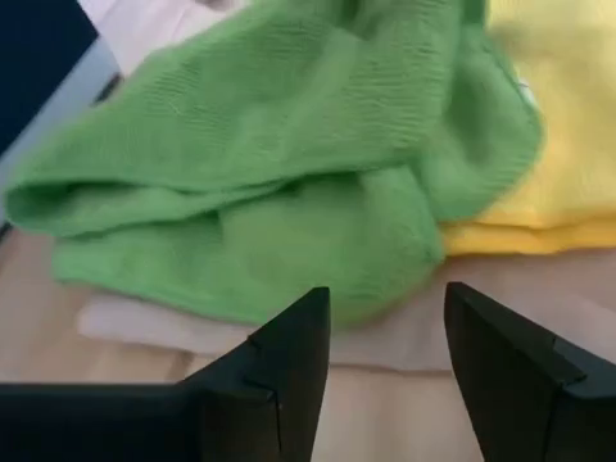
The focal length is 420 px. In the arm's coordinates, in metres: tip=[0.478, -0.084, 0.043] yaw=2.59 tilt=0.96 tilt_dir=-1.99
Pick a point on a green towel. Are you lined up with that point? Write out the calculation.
Green towel: at (271, 167)
Spot straight below the gripper: (409, 369)
Gap right in the image ≈ -0.038 m
Gap up in the image ≈ 0.054 m
Image right, in the arm's axes = (cos(yaw), sin(yaw)) = (cos(2.59), sin(2.59)) = (-0.852, 0.524)
Image up, in the arm's axes = (-sin(yaw), cos(yaw)) = (-0.524, -0.852)
Move = gap right · image right + gap up · image up = -0.038 · (-0.852, 0.524) + 0.054 · (-0.524, -0.852) = (0.004, -0.066) m
Goal = tip + move = (0.478, -0.084) + (0.004, -0.066) = (0.482, -0.150) m
Distance to move = √(0.004² + (-0.066)²) = 0.066 m
Lined up (within 0.02 m)? 0.066 ≥ 0.02, so no
